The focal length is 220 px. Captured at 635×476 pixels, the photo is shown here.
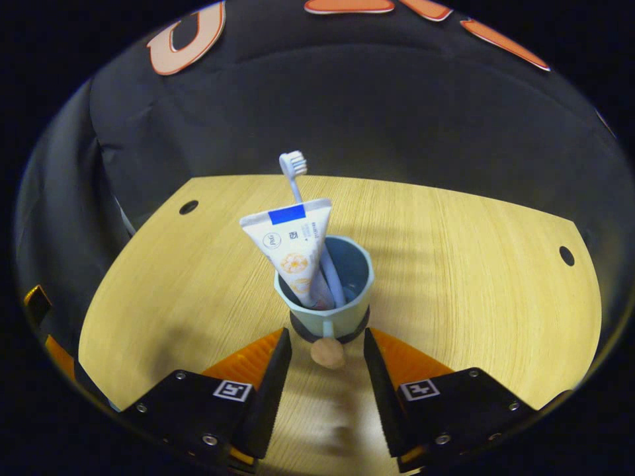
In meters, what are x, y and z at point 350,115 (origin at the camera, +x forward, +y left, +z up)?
(0.281, -0.051, 0.220)

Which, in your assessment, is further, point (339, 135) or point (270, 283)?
point (339, 135)

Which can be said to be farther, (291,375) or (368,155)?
(368,155)

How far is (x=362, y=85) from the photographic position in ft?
0.738

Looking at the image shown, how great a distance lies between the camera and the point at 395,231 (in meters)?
0.312

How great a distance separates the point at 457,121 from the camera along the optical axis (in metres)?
0.222

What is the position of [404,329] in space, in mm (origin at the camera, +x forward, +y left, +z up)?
(207, -99, -118)

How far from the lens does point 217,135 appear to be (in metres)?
0.379

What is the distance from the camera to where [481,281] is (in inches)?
8.94

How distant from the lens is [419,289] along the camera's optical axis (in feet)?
0.788

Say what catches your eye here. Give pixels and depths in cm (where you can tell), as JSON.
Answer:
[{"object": "toothbrush", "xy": [292, 166]}, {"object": "dark coaster", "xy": [361, 326]}, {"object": "toothpaste", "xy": [294, 251], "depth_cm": 12.4}, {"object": "wooden worktop", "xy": [480, 291], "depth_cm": 21.7}]

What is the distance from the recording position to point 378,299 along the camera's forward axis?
0.789 feet

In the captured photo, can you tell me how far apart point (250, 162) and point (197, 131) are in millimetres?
165

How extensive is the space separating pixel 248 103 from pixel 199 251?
0.315 m

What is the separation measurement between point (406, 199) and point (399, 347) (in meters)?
0.313

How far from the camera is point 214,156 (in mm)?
449

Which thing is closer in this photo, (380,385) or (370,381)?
(380,385)

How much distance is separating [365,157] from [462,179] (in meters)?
0.189
